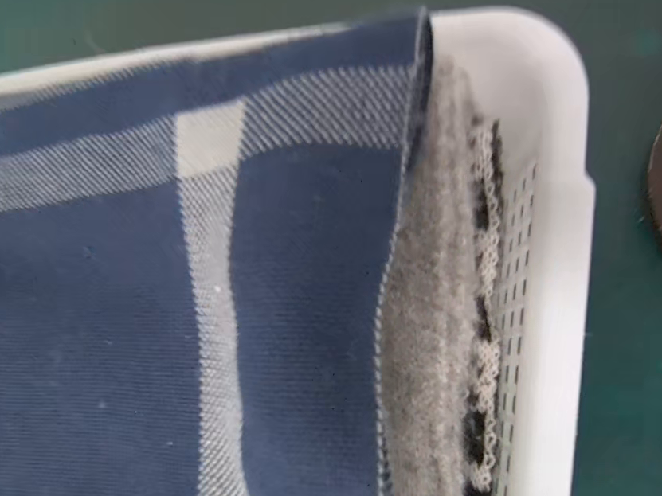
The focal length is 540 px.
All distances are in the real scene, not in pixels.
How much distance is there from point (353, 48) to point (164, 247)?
0.092m

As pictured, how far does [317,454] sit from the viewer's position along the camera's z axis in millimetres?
158

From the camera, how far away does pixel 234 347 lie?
0.586 feet

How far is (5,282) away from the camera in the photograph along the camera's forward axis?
0.212 m

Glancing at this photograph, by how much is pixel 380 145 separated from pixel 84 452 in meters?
0.149

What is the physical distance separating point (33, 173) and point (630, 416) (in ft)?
0.978

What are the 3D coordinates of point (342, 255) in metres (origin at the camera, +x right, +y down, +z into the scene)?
(0.002, 0.003, 0.171)

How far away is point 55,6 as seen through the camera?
18.52 inches

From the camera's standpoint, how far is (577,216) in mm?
204

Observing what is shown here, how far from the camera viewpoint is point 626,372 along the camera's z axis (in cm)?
28.5

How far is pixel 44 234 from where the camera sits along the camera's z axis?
0.216 metres

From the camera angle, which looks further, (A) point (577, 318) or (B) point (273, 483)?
(A) point (577, 318)

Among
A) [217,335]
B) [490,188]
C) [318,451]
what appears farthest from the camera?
[490,188]

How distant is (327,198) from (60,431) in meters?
0.132

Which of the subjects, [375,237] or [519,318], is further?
[519,318]

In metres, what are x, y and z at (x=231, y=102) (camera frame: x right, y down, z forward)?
(-0.037, -0.049, 0.200)

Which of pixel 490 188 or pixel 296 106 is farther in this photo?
pixel 490 188

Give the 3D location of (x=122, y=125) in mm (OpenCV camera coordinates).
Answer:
(-86, -47, 216)

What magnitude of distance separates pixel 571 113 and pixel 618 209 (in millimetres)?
110

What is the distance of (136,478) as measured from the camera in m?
0.180

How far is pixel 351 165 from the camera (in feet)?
0.578

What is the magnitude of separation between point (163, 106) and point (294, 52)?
0.056 meters

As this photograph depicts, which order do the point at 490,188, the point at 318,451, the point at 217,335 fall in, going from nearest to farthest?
the point at 318,451 → the point at 217,335 → the point at 490,188
